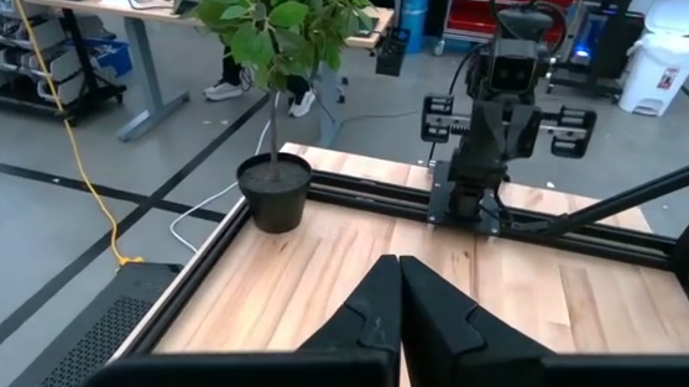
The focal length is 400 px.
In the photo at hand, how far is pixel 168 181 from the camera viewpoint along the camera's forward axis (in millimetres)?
2219

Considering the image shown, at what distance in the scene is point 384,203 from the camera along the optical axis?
2.409 feet

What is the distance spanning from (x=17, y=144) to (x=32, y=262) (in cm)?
111.0

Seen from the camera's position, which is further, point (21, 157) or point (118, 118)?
point (118, 118)

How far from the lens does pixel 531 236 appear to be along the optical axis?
677 millimetres

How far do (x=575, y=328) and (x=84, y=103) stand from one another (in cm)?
302.1

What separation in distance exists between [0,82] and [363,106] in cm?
235.7

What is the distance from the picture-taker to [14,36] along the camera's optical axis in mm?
2349

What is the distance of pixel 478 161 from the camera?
2.020 feet

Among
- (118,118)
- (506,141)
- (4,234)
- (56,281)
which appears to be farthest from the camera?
(118,118)

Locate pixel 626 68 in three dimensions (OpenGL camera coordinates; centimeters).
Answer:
(252.4, 111.9, -347.2)

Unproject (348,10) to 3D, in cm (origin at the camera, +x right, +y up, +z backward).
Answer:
(0.5, 23.3, -51.6)

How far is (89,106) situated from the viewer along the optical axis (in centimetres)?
272.0

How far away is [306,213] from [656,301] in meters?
0.584

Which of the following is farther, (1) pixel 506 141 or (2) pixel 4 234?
(2) pixel 4 234

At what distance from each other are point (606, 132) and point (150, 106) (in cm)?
335.4

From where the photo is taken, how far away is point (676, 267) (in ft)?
2.072

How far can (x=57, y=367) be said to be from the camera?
63.6 centimetres

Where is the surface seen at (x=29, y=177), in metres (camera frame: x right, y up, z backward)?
(-1.665, 0.083, -2.181)

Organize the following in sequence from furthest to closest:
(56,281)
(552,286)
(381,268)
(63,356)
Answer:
(56,281) > (63,356) > (552,286) > (381,268)

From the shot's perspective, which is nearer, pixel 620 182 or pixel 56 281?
pixel 56 281

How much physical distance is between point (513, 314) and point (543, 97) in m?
3.517

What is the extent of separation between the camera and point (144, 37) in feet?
8.372
